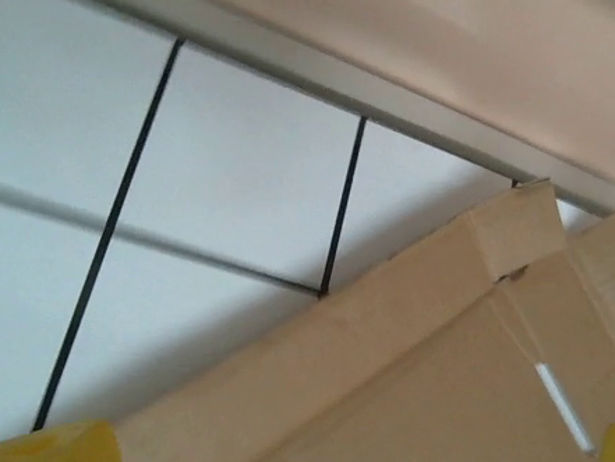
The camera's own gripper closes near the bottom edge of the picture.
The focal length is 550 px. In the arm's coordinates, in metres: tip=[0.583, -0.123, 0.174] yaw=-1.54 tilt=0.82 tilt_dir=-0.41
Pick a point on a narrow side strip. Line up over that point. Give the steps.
Narrow side strip: pixel (327, 355)
Spot straight below the gripper: (198, 416)
Gap right in the picture ≈ 0.057 m
Gap up in the picture ≈ 0.027 m
Picture right, in the arm's axes = (cos(yaw), sin(yaw)) = (cos(-1.54), sin(-1.54)) = (0.031, -1.000)
Picture up, in the arm's axes = (-sin(yaw), cos(yaw)) = (1.000, 0.031)
Move = gap right × picture right + gap up × picture up = 0.057 × (0.031, -1.000) + 0.027 × (1.000, 0.031) = (0.029, -0.056) m
New position = tip + move = (0.583, -0.123) + (0.029, -0.056) = (0.612, -0.179) m
Length of the move = √(0.029² + (-0.056)²) = 0.063 m
Lined up to begin with (within 0.02 m)? 0.063 ≥ 0.02, so no
